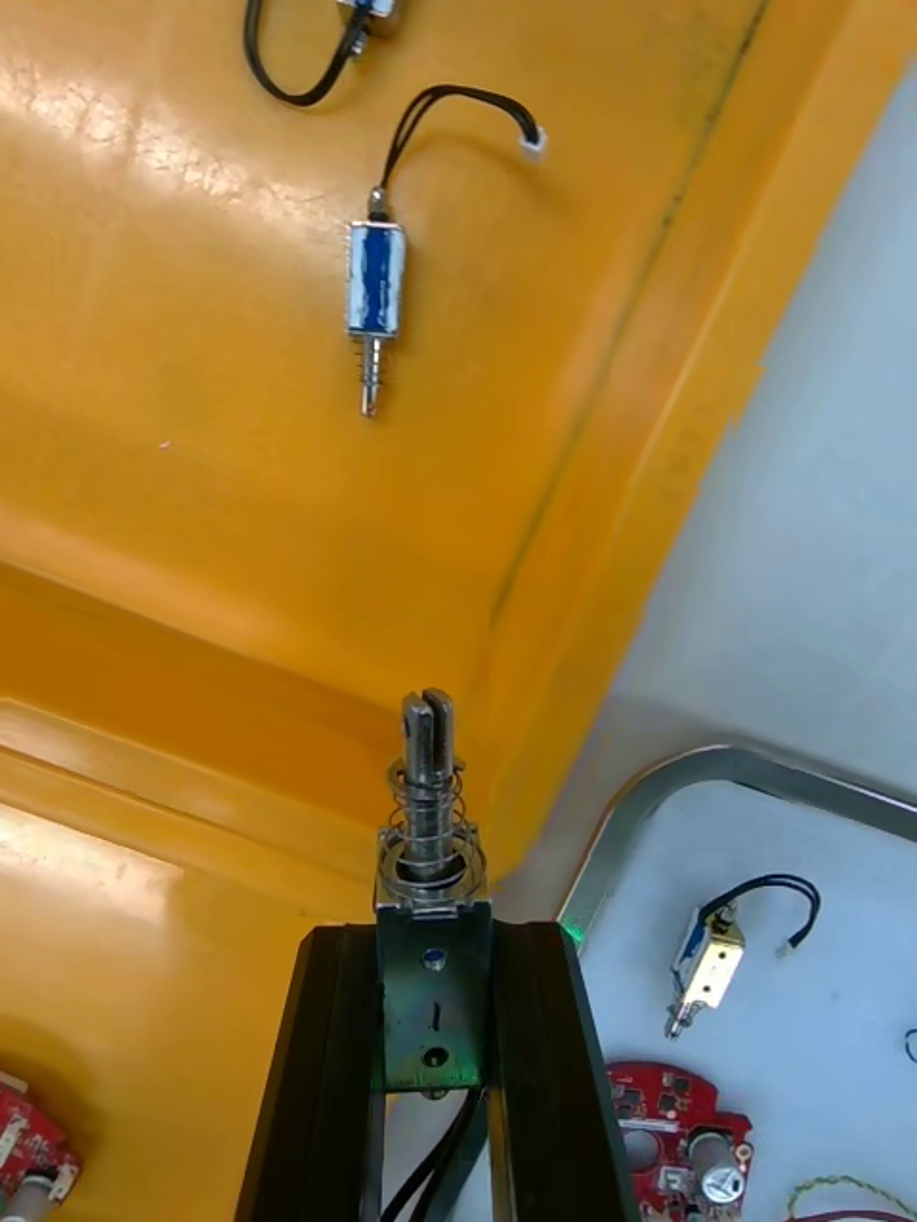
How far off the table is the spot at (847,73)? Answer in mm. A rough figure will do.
68
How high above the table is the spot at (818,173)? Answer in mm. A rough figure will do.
68
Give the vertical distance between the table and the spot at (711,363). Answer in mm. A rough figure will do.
69
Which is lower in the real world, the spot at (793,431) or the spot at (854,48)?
spot at (793,431)
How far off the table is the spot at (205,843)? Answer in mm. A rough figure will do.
66
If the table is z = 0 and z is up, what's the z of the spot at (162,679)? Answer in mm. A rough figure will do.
34
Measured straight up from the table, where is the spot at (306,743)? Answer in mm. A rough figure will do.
39
